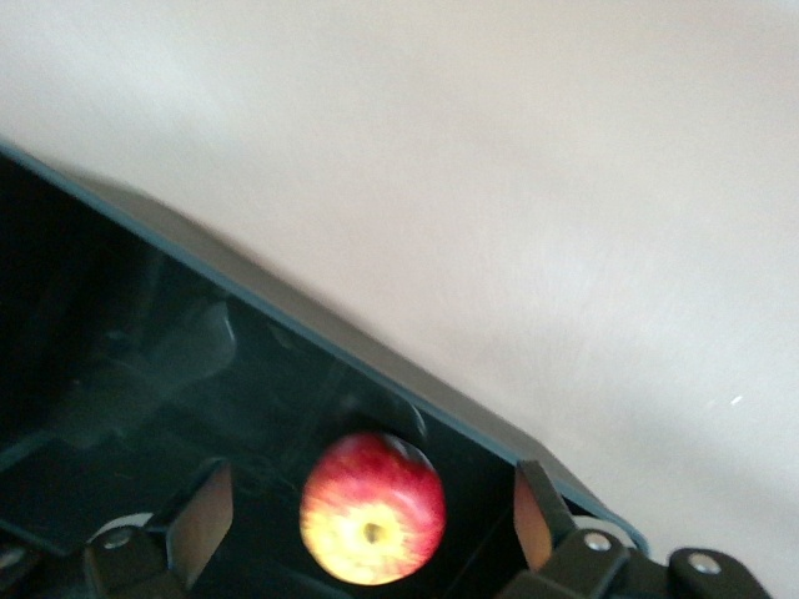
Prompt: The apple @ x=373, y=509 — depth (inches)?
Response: 9.2 inches.

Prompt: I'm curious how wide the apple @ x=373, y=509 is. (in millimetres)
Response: 75 millimetres.

